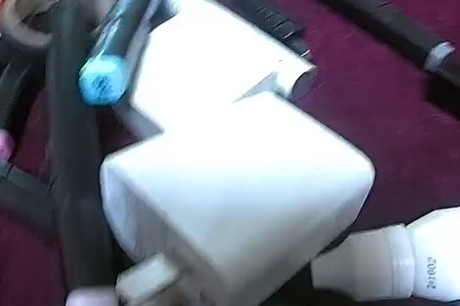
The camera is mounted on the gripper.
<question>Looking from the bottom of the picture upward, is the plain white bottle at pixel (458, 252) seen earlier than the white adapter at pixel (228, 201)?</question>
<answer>yes</answer>
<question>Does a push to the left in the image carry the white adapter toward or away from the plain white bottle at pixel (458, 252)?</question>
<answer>away from</answer>
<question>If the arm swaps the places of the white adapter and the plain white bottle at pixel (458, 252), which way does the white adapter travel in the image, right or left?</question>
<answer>right</answer>
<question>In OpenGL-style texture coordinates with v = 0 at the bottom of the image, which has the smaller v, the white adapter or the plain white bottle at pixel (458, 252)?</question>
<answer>the plain white bottle</answer>
